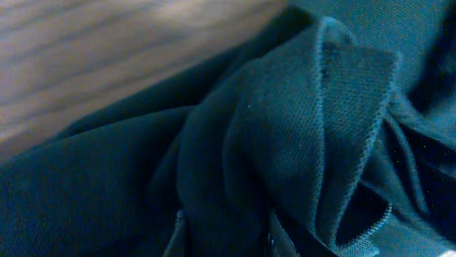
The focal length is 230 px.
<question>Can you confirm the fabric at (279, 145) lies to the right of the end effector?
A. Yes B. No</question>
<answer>A. Yes</answer>
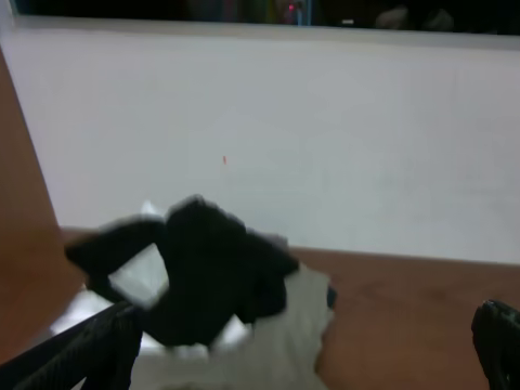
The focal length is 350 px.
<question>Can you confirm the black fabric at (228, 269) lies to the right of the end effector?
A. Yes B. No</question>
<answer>B. No</answer>
